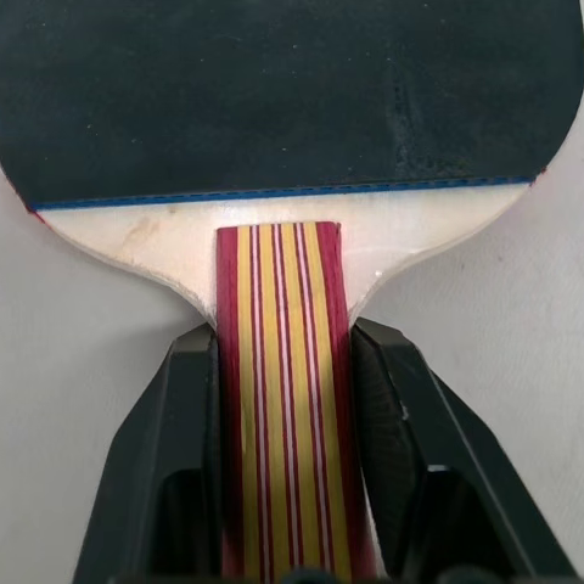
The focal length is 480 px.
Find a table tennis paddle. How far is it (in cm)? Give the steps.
Location: (370, 128)
Endpoints: (12, 186), (528, 186)
Apparent span = 528 - 12 = 516 px
True span ≈ 11.2 cm
Distance = focal length * true span / apparent span = 480 * 11.2 / 516 = 10.4 cm
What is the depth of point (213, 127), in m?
0.106
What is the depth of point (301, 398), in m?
0.080
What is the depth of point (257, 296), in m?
0.087
